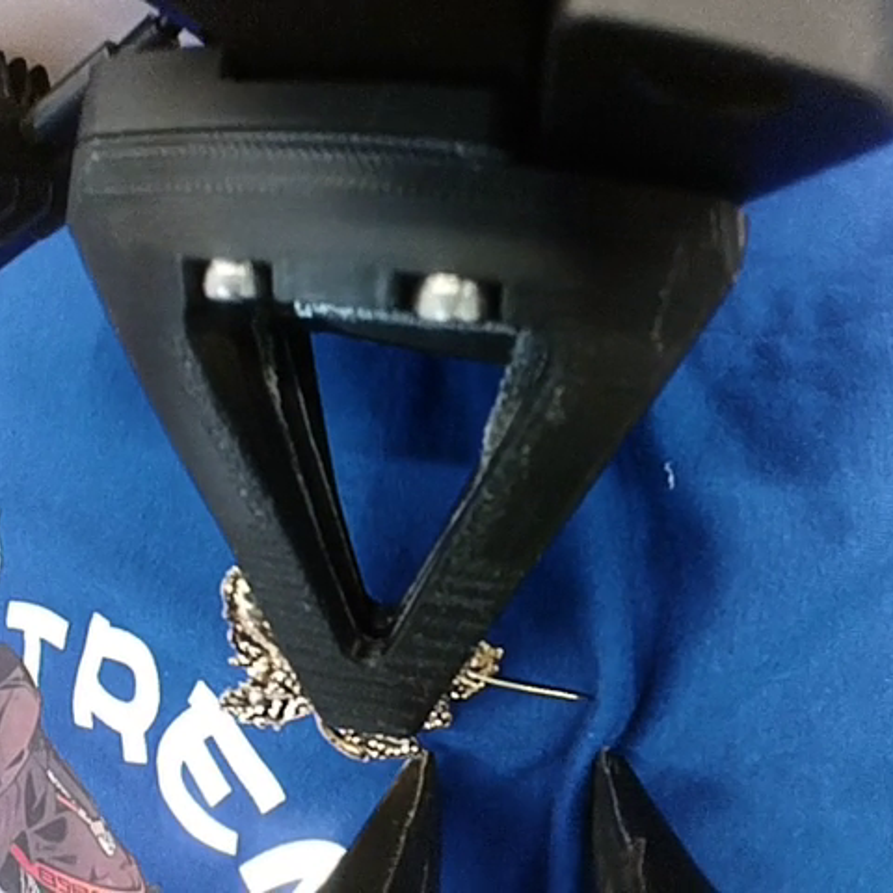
[request] If the gripper pushed the white lettering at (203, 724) sideways away from itself, which way would the white lettering slide, left or right, from the camera's view?
[reply] left
[request] If this photo were rotated 180 degrees, which side would the white lettering be on, left or right?
[reply] right
[request] Turn this picture through a full turn: is the T-shirt at (815, 603) then on the right or left of it?
[reply] right
[request] Turning the photo upside down by flipping it top to bottom, on which side would the T-shirt at (815, 603) appear, right or left?
[reply] right
